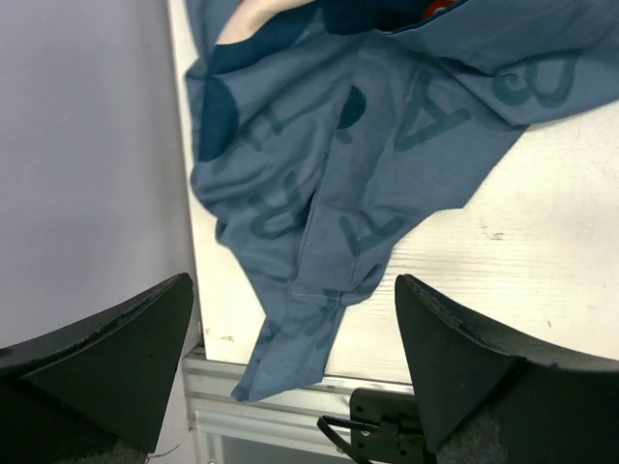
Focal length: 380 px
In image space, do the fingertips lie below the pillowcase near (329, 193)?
Yes.
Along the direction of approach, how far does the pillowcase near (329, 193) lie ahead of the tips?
Around 0.120 meters forward.
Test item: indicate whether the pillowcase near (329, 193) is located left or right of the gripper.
Right, no doubt.
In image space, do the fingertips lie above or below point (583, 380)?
In the photo, the fingertips are above point (583, 380).
